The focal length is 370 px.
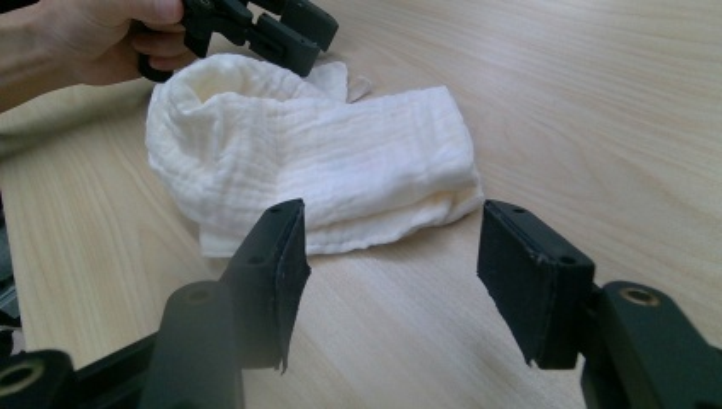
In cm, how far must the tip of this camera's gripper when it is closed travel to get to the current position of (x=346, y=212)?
5.8

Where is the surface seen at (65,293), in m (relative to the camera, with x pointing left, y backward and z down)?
(0.156, -0.194, 0.047)

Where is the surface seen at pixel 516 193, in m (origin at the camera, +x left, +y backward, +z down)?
(-0.071, -0.168, -0.005)

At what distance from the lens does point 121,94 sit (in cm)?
32.1

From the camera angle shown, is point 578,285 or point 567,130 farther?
point 567,130

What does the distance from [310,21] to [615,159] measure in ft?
0.677

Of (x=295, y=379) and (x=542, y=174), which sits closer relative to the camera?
(x=295, y=379)

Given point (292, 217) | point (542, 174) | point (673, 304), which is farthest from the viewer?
point (542, 174)

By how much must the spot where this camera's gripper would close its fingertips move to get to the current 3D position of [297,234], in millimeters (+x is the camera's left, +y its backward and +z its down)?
(24, 24, 1)

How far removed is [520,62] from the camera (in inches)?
8.77

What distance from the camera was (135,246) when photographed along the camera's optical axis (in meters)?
0.203

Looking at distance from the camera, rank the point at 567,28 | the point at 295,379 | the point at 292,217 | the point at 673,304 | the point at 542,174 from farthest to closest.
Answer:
the point at 567,28
the point at 542,174
the point at 295,379
the point at 292,217
the point at 673,304

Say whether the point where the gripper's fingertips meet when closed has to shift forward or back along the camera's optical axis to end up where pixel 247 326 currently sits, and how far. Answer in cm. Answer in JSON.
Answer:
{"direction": "back", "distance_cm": 4.3}

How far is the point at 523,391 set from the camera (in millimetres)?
121

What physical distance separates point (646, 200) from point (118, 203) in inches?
11.03

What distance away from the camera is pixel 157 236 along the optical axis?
8.04 inches

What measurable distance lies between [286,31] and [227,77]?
79mm

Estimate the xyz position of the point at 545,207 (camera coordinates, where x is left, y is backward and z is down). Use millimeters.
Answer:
(-81, -160, 1)

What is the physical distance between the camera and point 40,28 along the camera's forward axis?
0.249 metres

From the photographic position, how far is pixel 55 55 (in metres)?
0.257

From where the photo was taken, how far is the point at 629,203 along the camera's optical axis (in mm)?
152

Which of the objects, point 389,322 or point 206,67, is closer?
point 389,322

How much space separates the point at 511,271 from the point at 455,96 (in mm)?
157

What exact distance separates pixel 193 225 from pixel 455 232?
0.139 metres

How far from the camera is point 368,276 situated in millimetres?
159

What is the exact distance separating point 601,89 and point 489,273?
15.8 centimetres

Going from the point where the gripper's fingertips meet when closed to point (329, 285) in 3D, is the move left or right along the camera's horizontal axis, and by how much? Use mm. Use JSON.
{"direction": "left", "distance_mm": 22}
